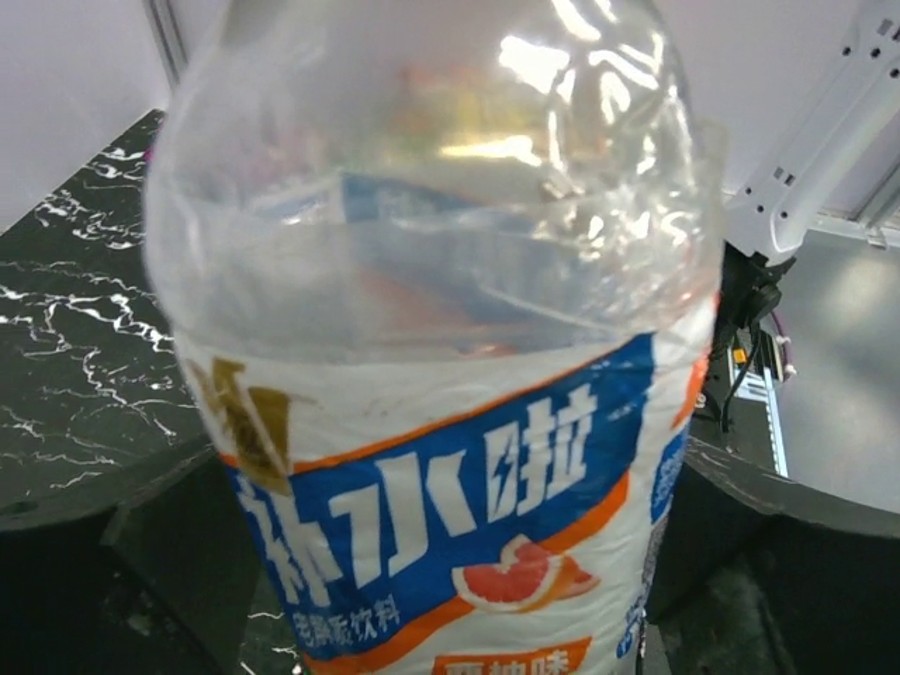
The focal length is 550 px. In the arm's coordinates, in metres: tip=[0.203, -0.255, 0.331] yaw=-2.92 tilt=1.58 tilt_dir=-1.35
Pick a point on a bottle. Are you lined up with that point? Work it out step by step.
Bottle: pixel (432, 249)
Going straight down, the gripper lands at: (427, 659)
Error right in the picture ≈ -0.004 m
Error up in the picture ≈ -0.045 m (measured parallel to the ground, though from here the point appears above the landing spot)
Picture right, in the arm's axes = (cos(yaw), sin(yaw)) = (cos(-2.92), sin(-2.92)) = (-0.976, -0.220)
Picture up, in the arm's axes = (-sin(yaw), cos(yaw)) = (0.220, -0.976)
Move = error right × picture right + error up × picture up = -0.004 × (-0.976, -0.220) + (-0.045) × (0.220, -0.976) = (-0.006, 0.045) m
Goal = tip + move = (0.203, -0.255) + (-0.006, 0.045) = (0.197, -0.210) m
Distance to move = √((-0.006)² + 0.045²) = 0.045 m
Lined up (within 0.02 m)? 0.045 ≥ 0.02, so no
